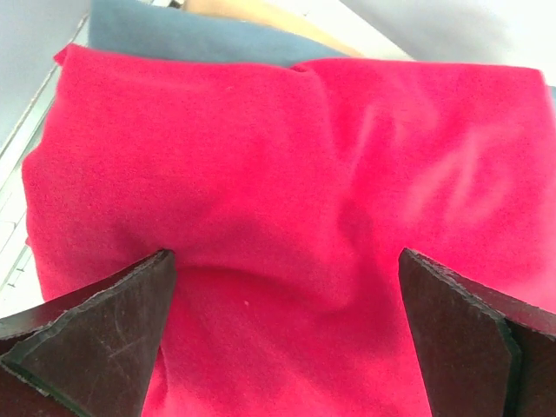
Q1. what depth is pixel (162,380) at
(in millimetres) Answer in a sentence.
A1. Pixel (162,380) has a depth from the camera of 144 mm.

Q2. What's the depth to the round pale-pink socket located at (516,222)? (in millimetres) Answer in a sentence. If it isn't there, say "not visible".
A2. not visible

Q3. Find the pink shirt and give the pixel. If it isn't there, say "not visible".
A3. (301,174)

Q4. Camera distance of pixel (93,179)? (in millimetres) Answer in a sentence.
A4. The distance from the camera to pixel (93,179) is 139 mm.

